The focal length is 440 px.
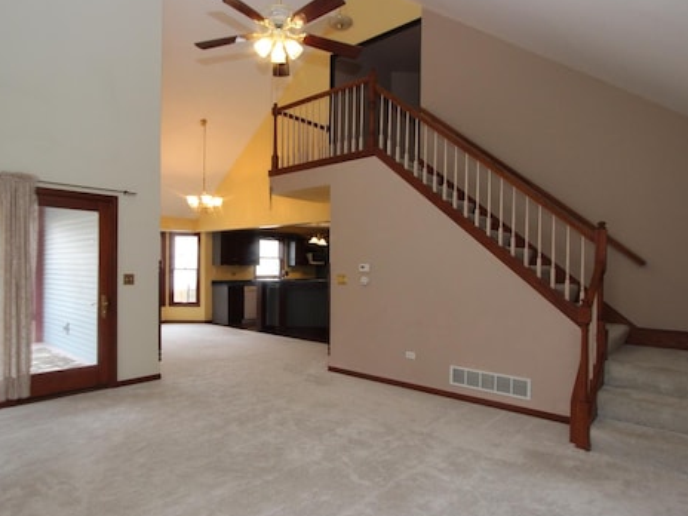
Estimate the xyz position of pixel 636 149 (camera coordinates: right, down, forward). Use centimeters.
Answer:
(307, -115, 489)

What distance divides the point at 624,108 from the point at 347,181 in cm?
310

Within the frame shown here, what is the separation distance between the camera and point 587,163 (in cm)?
516

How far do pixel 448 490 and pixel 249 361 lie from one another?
412cm

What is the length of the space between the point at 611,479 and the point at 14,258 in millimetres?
5230

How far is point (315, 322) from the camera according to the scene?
9755mm

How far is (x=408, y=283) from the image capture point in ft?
16.8

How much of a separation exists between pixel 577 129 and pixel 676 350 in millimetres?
2535

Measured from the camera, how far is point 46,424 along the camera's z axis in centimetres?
373

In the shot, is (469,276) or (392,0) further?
(392,0)

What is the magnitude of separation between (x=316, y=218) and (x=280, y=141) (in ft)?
4.85

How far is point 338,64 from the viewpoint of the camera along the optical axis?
8.13 metres

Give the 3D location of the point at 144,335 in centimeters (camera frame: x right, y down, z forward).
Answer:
(-239, 93, 517)

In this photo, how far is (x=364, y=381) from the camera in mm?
5346

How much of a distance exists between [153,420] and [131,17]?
442 centimetres

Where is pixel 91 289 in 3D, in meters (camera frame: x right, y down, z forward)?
(-2.81, 0.35, 4.77)

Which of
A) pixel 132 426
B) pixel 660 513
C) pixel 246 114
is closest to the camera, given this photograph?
pixel 660 513

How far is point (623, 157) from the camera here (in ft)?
16.3

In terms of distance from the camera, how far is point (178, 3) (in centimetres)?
648

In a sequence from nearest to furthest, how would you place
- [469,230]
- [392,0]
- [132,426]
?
[132,426] < [469,230] < [392,0]

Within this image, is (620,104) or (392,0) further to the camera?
(392,0)

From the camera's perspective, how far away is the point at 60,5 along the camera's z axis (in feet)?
14.5

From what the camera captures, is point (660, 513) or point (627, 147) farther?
point (627, 147)
